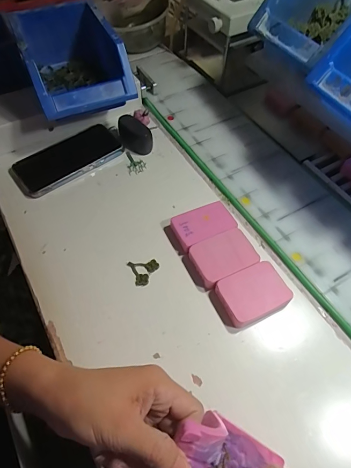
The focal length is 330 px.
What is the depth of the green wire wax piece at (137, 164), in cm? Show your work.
Endpoints: (129, 152), (129, 174)
True span ≈ 3.2 cm
Apparent span = 174 - 152 = 22 px
Distance = focal length * true span / apparent span = 330 * 3.2 / 22 = 48.0 cm
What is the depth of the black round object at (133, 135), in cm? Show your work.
Endpoints: (133, 116), (133, 153)
True span ≈ 5.3 cm
Apparent span = 153 - 116 = 37 px
Distance = focal length * true span / apparent span = 330 * 5.3 / 37 = 47.3 cm
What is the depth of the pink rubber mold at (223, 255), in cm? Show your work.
Endpoints: (196, 270), (248, 241)
True span ≈ 6.8 cm
Apparent span = sqrt((248 - 196)^2 + (270 - 241)^2) = 60 px
Distance = focal length * true span / apparent span = 330 * 6.8 / 60 = 37.4 cm
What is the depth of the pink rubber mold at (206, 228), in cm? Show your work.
Endpoints: (176, 237), (228, 211)
True span ≈ 7.1 cm
Apparent span = sqrt((228 - 176)^2 + (237 - 211)^2) = 58 px
Distance = focal length * true span / apparent span = 330 * 7.1 / 58 = 40.4 cm
